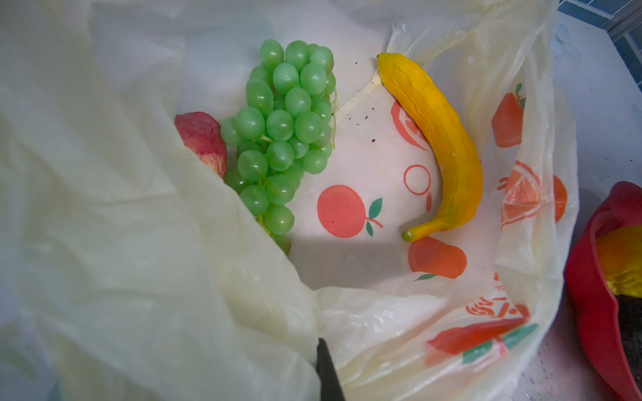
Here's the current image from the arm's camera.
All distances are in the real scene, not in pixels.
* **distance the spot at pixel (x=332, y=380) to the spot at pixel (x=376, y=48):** 256 mm
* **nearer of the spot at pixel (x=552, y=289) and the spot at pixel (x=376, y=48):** The spot at pixel (x=552, y=289)
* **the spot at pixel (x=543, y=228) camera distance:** 111 mm
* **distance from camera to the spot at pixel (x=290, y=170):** 148 mm
